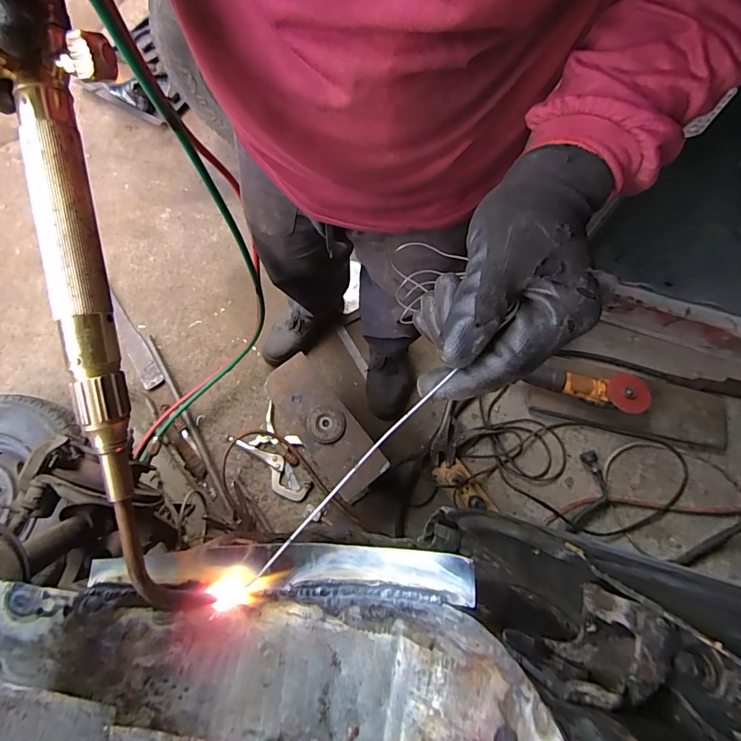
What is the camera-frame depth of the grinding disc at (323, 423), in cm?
93.8
